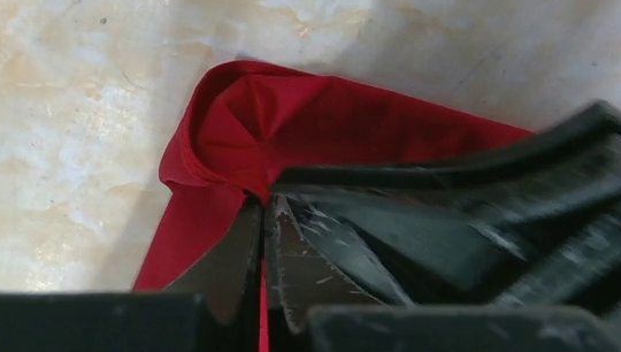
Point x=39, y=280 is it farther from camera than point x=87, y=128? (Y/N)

Y

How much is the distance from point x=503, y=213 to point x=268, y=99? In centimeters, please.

10cm

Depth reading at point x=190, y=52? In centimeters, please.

19cm

